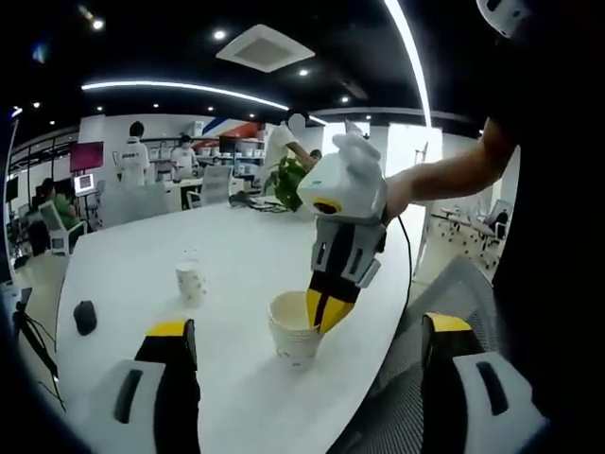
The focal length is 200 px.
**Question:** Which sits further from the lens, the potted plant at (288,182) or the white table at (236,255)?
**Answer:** potted plant

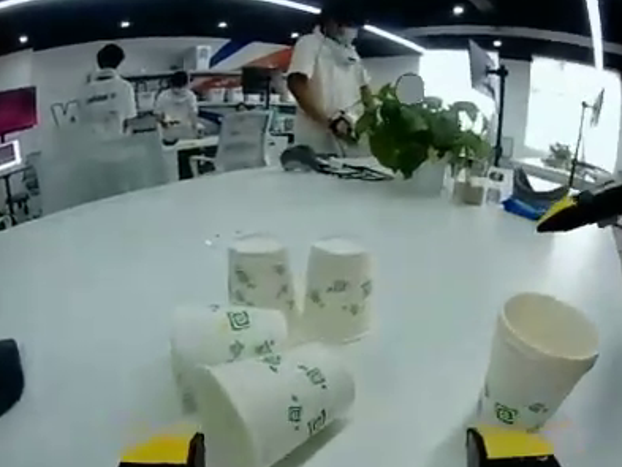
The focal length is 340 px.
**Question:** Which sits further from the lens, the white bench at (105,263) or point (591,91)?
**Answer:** point (591,91)

